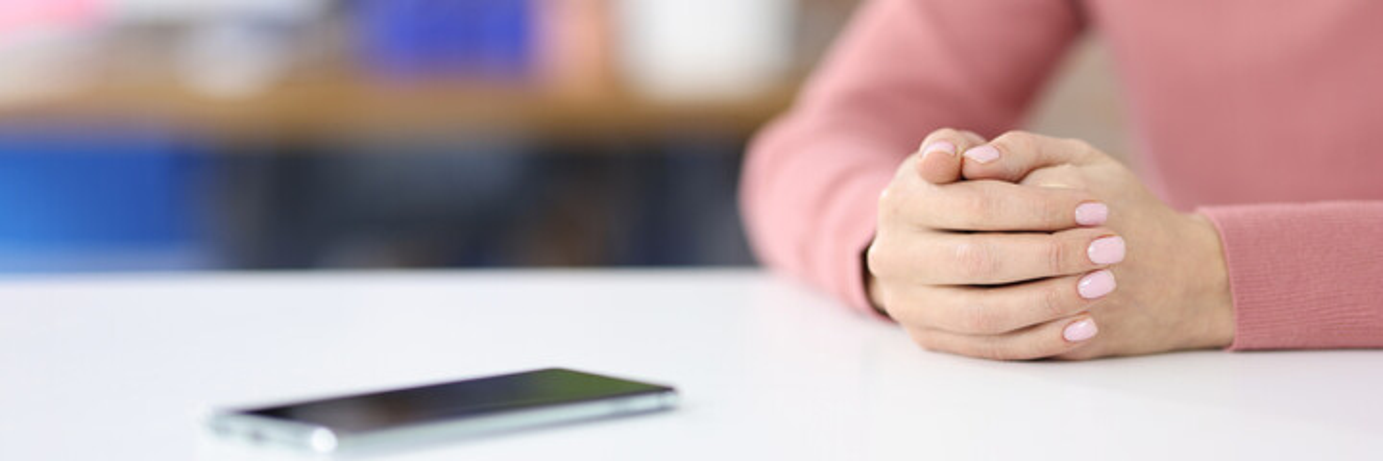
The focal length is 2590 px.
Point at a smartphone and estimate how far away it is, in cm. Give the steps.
Location: (442, 412)
Endpoints: (216, 431), (673, 388)
Size in the image = sqrt((673 - 216)^2 + (431 - 388)^2) = 459 px
Real size: about 14.5 cm
Depth = focal length * real size / size in the image = 2590 * 14.5 / 459 = 81.8 cm
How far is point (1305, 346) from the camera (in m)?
1.025
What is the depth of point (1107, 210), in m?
0.998
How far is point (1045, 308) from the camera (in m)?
0.984
